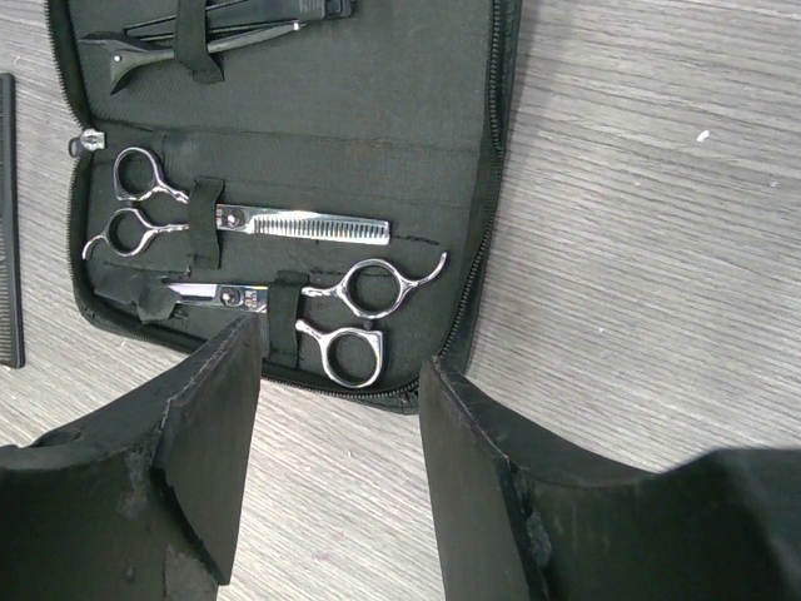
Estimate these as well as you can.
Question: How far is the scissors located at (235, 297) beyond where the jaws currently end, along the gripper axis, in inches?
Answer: About 3.0 inches.

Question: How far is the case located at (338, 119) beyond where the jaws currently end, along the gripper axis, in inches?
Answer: About 4.6 inches.

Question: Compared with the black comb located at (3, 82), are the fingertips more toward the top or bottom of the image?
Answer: Bottom.

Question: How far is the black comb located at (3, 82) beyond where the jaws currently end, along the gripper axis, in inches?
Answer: About 8.3 inches.

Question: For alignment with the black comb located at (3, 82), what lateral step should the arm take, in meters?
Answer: Left by 0.194 meters.

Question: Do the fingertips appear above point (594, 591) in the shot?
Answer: Yes.

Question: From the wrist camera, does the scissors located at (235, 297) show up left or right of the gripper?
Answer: Left.

